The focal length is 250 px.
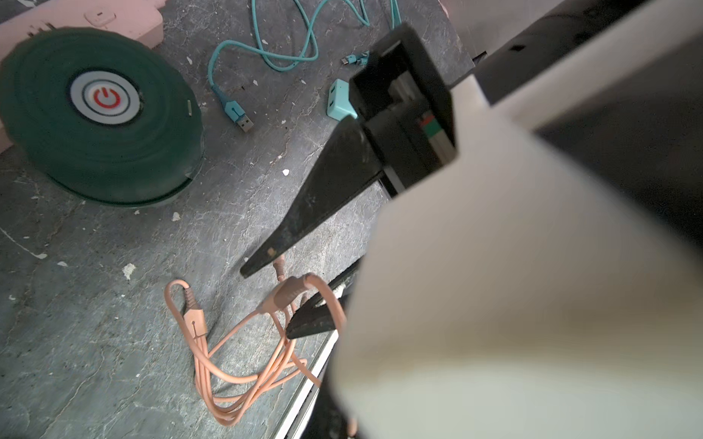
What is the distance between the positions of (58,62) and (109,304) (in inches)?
6.52

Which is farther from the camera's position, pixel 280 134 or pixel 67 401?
pixel 280 134

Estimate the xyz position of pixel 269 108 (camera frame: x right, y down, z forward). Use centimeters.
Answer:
(-9.2, -11.7, 28.2)

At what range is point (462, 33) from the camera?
1.811 ft

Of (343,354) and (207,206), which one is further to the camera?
(207,206)

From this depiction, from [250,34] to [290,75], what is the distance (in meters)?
0.055

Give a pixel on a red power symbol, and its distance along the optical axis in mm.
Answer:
(106, 98), 125 mm

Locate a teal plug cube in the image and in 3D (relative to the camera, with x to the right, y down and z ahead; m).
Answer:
(338, 101), at (-0.015, -0.134, 0.302)

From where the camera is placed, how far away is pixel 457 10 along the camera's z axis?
52.3 cm

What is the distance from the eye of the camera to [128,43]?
0.436ft

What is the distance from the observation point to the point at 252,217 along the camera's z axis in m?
0.264

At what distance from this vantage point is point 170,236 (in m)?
0.226

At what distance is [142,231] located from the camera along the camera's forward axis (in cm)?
21.6

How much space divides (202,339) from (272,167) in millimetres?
166

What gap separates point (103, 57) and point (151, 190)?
2.59 inches

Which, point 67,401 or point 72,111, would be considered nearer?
point 72,111

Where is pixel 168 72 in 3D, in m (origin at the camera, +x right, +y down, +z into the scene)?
(-0.104, -0.079, 0.143)

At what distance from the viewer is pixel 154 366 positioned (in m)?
0.215

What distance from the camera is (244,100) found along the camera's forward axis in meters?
0.268
